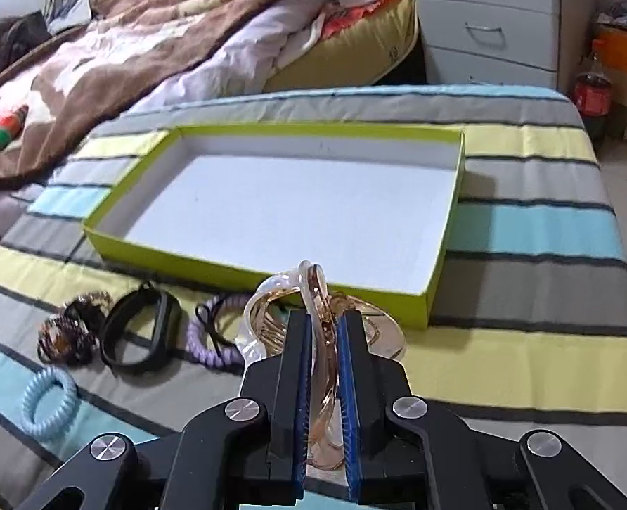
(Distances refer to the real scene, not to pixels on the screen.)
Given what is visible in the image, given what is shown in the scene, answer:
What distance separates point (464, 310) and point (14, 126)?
1028mm

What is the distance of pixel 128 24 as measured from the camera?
54.92 inches

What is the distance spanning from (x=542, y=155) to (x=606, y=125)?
0.962 meters

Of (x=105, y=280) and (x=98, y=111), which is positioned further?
(x=98, y=111)

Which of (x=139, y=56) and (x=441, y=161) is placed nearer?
(x=441, y=161)

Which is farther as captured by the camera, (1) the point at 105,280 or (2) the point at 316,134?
(2) the point at 316,134

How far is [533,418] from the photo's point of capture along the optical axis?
181 mm

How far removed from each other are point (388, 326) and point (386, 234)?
0.487 feet

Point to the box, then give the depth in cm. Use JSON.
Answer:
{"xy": [218, 268], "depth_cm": 26.3}

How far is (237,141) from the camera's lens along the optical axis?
0.385 metres

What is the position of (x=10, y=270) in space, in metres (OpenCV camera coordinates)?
(-0.309, 0.023, 0.363)

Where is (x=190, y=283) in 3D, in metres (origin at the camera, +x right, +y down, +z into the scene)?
(-0.086, 0.021, 0.296)

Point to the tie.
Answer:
(29, 405)

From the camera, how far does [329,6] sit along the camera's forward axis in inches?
37.15

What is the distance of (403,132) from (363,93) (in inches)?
5.35

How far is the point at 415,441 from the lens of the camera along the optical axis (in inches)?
2.70

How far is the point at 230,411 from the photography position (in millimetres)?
74

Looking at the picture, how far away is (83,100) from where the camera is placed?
2.469 ft

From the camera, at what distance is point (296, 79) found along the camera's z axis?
0.886 m
